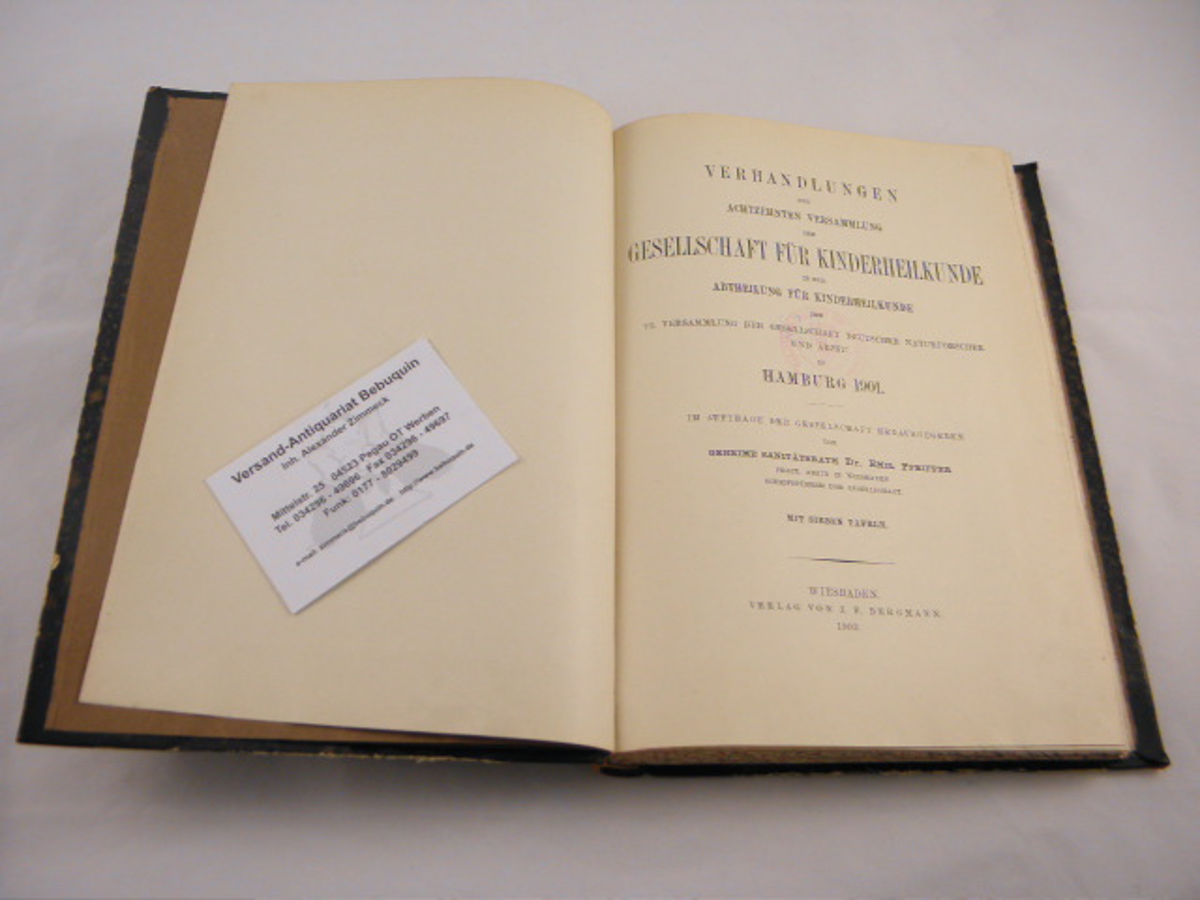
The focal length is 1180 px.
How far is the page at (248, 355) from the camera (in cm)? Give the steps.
Endpoints: (346, 85), (346, 727)
True size ≈ 21.8 cm
Size in the image = 727 − 85 = 642 px
Depth = focal length × true size / size in the image = 1180 × 21.8 / 642 = 40.1 cm
